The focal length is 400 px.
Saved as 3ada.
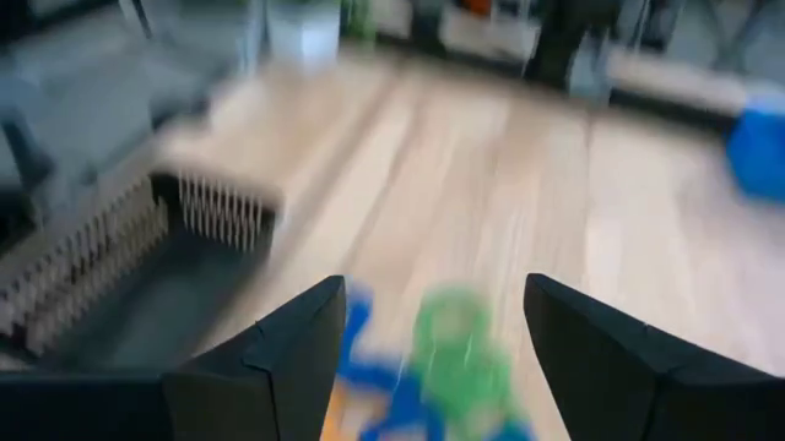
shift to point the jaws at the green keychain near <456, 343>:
Right: 32 millimetres and down: 117 millimetres
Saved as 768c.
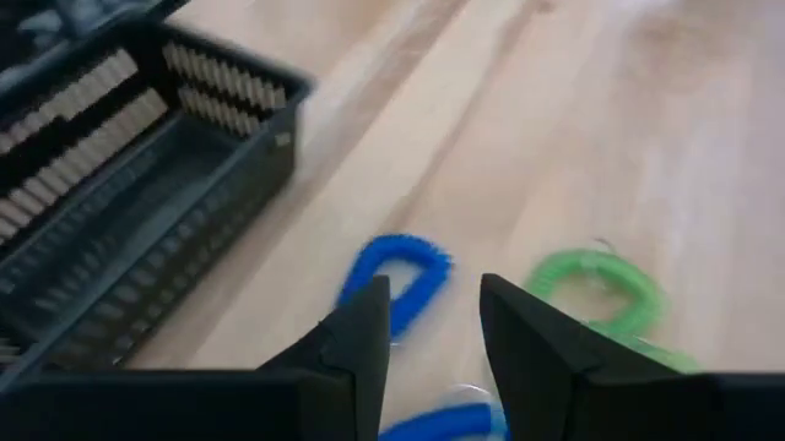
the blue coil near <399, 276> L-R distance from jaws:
Left: 9 millimetres
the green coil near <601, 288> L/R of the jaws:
Right
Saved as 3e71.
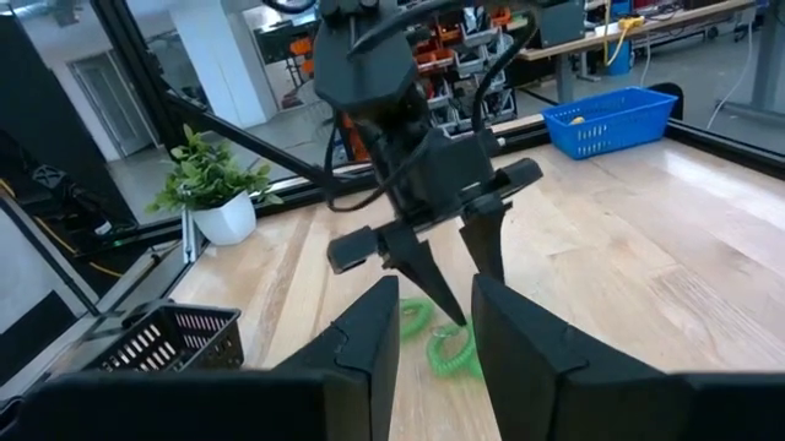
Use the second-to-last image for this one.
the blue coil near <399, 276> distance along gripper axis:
61 millimetres
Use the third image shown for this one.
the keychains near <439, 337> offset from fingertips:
Right: 27 millimetres, down: 151 millimetres and forward: 181 millimetres
